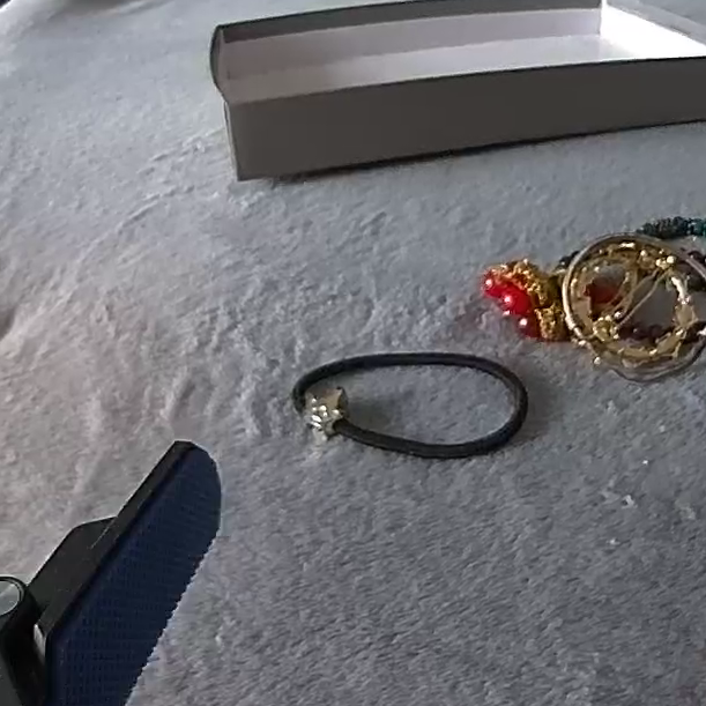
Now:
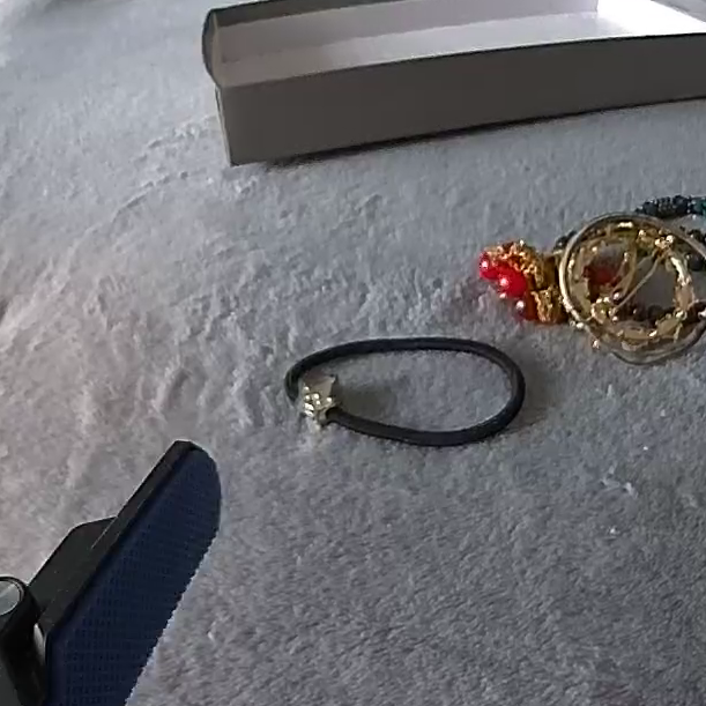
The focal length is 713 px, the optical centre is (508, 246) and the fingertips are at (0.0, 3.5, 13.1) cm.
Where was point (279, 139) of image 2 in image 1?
[284, 155]
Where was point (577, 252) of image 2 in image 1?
[579, 271]
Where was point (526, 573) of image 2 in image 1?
[527, 582]
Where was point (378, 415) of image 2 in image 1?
[383, 427]
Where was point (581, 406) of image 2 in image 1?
[582, 420]
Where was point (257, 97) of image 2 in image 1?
[263, 113]
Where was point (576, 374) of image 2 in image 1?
[577, 390]
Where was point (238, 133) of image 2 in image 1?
[245, 148]
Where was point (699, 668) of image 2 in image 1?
[696, 674]
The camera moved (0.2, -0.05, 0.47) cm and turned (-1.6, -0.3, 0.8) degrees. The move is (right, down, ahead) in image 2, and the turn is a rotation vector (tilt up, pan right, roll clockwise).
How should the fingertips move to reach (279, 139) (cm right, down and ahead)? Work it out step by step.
Same point in image 1: (284, 155)
Lens distortion: small
Corrected for the turn = (284, 155) rotated by (1.6, 0.3, -0.8) degrees = (286, 138)
Disparity in x = 286 - 279 = 7 px, too small to triangulate
Estimated depth ≈ 28.8 cm
Right of the camera ≈ -9.7 cm
Down from the camera ≈ -4.5 cm
Offset = (right, down, depth) - fingertips = (-9.7, -4.5, 28.8) - (0.0, 3.5, 13.1) = (-9.7, -8.0, 15.7) cm
Between the fingers? no
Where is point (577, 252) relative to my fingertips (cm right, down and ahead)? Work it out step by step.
Same point in image 1: (579, 271)
Lens distortion: small
Corrected for the turn = (579, 271) rotated by (1.6, 0.3, -0.8) degrees = (583, 250)
Disparity in x = 583 - 577 = 6 px, too small to triangulate
Estimated depth ≈ 21.0 cm
Right of the camera = (x - centre x) · depth / focal length = (577 - 508) · 21.0 / 713 = 2.0 cm
Down from the camera = (y - centre y) · depth / focal length = (252 - 246) · 21.0 / 713 = 0.2 cm
Offset = (right, down, depth) - fingertips = (2.0, 0.2, 21.0) - (0.0, 3.5, 13.1) = (2.0, -3.3, 7.9) cm
Between the fingers? no
